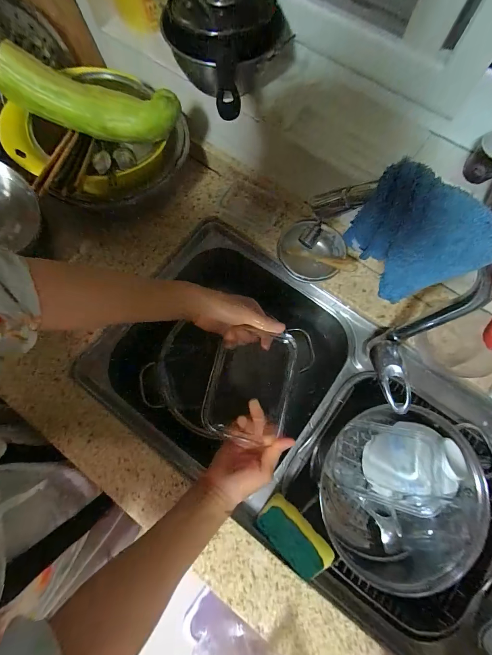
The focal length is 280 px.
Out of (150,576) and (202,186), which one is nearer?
(150,576)

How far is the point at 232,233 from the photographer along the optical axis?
57.8 cm

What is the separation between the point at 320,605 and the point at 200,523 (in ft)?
0.753

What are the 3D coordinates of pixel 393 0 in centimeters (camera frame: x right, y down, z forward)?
(21.9, -48.7, 42.3)

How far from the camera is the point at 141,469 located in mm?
446

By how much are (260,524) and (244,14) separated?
76.4 cm

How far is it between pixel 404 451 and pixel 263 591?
29.5 centimetres

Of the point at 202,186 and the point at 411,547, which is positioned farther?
the point at 202,186

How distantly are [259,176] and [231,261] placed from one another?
17.1 centimetres

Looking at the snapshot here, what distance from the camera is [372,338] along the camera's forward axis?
1.752 ft

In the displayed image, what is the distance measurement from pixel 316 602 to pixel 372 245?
48.4cm

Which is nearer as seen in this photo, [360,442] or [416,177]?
[416,177]

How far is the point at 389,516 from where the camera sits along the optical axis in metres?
0.506

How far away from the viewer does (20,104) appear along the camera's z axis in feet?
1.446

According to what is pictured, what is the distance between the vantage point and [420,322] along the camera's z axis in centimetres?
40.4

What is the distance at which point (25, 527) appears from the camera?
350 mm

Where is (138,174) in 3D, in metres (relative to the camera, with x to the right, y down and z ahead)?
(-0.172, -0.244, 0.455)

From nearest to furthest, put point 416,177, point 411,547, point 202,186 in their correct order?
point 416,177 < point 411,547 < point 202,186

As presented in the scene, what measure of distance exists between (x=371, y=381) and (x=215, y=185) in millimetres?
497

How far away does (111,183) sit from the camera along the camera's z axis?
448mm

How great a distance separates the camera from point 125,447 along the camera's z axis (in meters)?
0.454

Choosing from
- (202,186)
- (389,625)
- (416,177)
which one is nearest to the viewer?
(416,177)

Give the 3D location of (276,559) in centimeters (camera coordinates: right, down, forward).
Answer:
(4.4, 34.0, 41.6)
